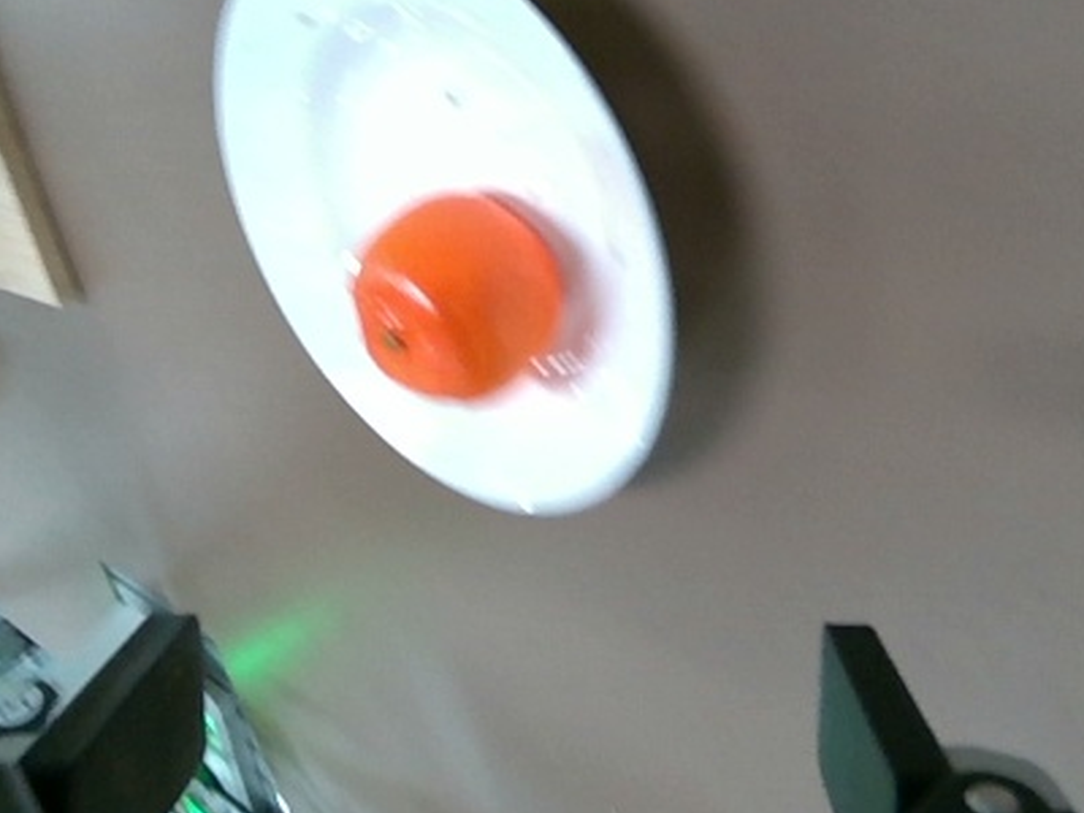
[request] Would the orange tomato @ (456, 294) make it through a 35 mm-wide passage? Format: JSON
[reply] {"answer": false}
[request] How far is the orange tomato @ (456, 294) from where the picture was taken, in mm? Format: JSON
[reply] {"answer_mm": 337}
